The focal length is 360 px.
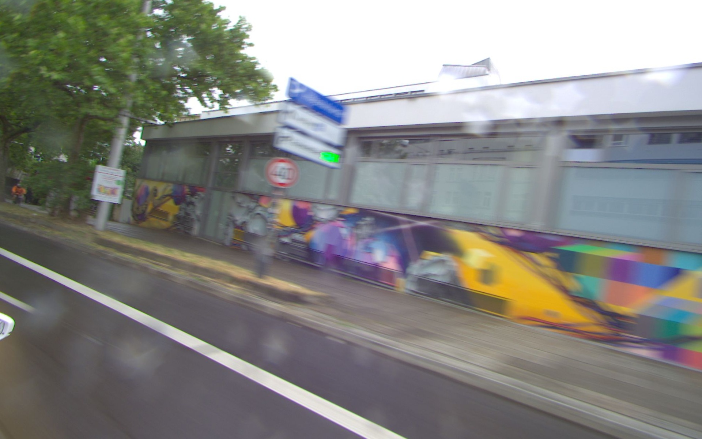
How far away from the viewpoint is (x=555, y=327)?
8.00 meters

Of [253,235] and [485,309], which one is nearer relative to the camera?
[485,309]

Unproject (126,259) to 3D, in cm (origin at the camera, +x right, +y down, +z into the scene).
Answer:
(-560, 73, 894)

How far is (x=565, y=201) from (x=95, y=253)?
1196 cm

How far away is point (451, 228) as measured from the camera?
32.3 ft

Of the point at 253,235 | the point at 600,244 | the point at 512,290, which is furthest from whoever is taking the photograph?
the point at 253,235

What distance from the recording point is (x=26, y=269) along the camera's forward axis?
682cm

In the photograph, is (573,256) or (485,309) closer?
(573,256)

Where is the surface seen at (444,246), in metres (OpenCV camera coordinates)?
(2.53, 0.46, 9.94)

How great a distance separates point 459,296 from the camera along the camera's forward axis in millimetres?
9581

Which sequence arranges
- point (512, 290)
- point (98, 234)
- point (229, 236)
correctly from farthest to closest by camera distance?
point (229, 236)
point (98, 234)
point (512, 290)

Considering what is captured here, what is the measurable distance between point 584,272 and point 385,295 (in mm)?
4543

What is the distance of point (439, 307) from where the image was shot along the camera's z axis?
29.0ft

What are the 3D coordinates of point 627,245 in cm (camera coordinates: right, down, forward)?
(565, 31, 741)

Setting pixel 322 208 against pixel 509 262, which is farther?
pixel 322 208

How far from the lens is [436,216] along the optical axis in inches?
413

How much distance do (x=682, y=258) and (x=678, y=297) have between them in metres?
0.72

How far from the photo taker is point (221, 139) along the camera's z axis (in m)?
18.5

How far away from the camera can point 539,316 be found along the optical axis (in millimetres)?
8242

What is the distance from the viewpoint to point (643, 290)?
7.15m

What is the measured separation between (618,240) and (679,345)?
2.08m

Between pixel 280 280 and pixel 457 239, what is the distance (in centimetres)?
477

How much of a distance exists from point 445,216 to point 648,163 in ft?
15.2
